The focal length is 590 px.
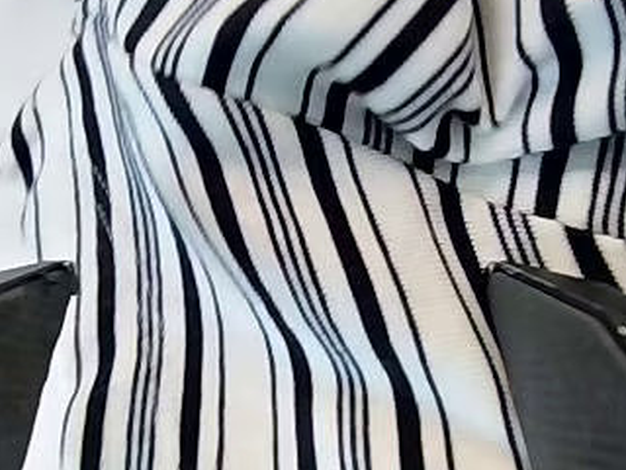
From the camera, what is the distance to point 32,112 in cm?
15.0

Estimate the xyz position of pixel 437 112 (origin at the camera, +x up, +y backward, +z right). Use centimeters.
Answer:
(2.2, -11.0, 2.3)

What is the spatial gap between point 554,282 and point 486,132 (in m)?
0.037

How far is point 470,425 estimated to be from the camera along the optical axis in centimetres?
9.6

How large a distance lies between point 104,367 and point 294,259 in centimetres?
4.9

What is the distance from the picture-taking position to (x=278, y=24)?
0.104 meters

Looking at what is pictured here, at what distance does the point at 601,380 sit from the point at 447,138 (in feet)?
0.190

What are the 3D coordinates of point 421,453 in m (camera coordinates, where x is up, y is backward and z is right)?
(-0.037, -0.100, 0.019)

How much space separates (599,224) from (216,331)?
0.072 meters

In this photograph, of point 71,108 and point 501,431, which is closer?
point 501,431

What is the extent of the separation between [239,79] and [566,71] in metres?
0.057

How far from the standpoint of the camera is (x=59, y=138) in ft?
0.444

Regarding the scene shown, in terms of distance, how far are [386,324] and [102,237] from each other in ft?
0.202

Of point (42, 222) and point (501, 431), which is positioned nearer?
point (501, 431)

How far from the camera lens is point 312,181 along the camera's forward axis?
0.112m

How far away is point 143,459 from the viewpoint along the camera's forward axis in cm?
11.4

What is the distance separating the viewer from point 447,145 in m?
0.114

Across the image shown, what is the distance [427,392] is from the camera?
0.327 ft

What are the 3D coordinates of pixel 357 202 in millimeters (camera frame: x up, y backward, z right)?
(6, -107, 8)

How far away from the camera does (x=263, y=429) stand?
11.0 cm
